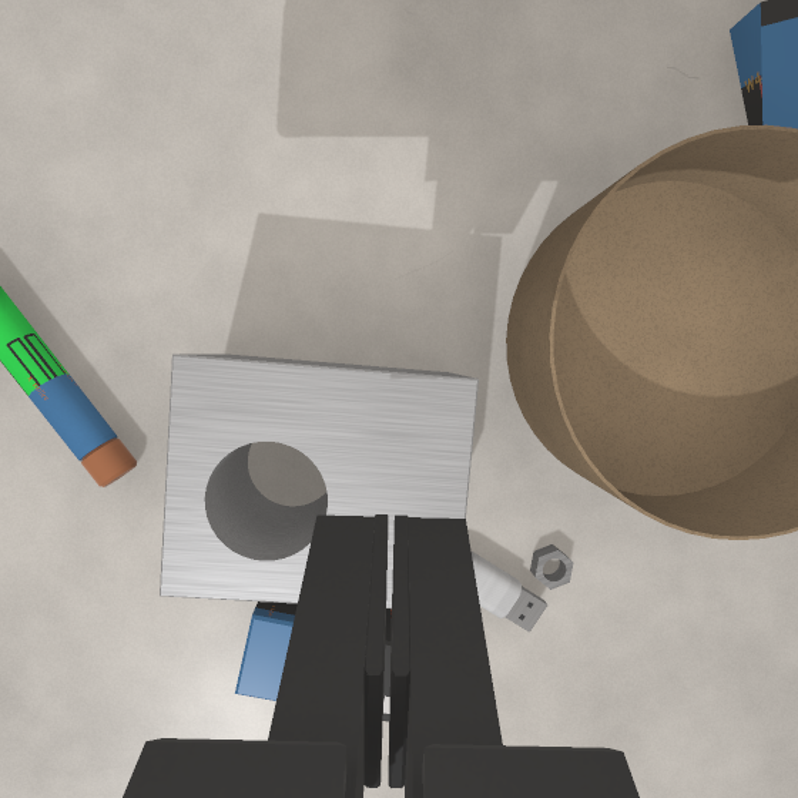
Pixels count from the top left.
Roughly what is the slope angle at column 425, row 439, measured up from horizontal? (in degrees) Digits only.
0
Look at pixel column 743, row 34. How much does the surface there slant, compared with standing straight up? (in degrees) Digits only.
0
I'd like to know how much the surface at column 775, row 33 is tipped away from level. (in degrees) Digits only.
14
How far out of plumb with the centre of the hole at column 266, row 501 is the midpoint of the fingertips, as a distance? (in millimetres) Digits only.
30
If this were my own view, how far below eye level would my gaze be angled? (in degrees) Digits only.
84
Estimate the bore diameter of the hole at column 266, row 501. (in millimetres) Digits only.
32
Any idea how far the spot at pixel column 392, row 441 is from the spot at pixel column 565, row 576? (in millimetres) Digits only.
97
